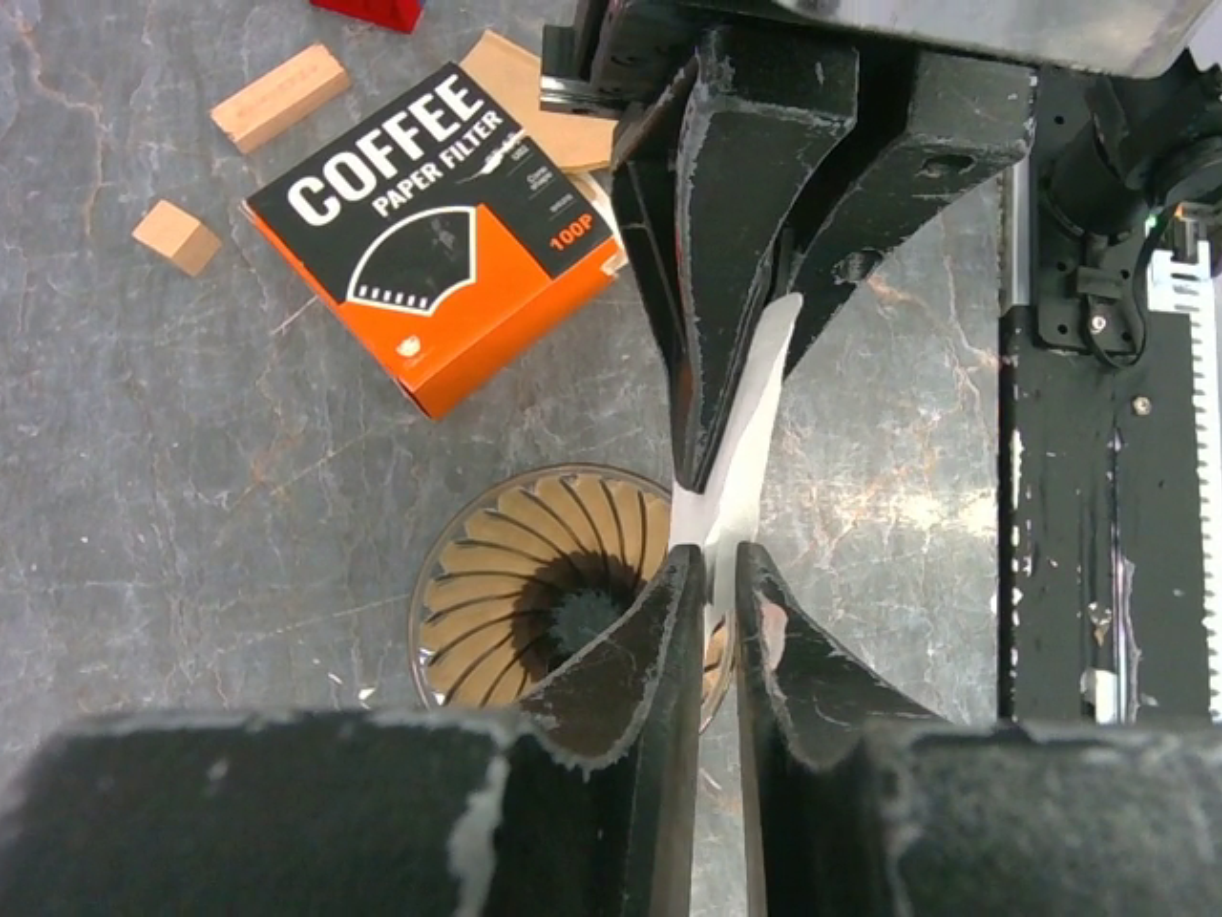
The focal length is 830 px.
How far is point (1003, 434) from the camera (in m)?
0.483
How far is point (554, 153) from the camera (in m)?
0.442
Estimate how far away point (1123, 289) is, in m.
0.492
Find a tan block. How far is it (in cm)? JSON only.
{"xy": [277, 100], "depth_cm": 46.3}
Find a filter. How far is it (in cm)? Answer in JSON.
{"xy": [548, 553], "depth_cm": 33.2}
